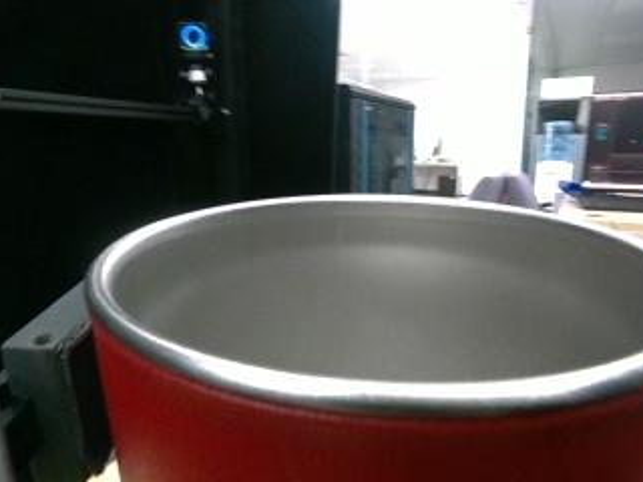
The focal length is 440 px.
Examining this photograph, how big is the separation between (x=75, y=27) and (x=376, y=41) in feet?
12.911

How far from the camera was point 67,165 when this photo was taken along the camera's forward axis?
40.55 inches

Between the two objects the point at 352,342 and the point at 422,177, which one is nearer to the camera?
the point at 352,342

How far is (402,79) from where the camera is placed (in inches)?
174.57

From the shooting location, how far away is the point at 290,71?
4.208 ft

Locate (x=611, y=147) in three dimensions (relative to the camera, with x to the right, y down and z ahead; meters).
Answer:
(1.056, -0.340, 1.570)

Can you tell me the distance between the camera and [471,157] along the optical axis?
4330mm

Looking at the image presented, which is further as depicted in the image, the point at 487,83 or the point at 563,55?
the point at 487,83

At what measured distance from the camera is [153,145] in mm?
1219

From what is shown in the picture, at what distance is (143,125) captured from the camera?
1.185 meters

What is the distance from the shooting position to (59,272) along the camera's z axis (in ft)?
3.440

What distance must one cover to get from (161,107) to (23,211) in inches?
17.08

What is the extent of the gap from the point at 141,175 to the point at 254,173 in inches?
13.94

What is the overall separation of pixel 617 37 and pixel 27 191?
4.199m

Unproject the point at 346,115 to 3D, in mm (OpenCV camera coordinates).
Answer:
(77, -387, 1345)

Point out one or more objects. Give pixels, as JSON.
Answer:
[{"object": "mug", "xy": [402, 400]}]

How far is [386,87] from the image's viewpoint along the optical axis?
4.521 metres
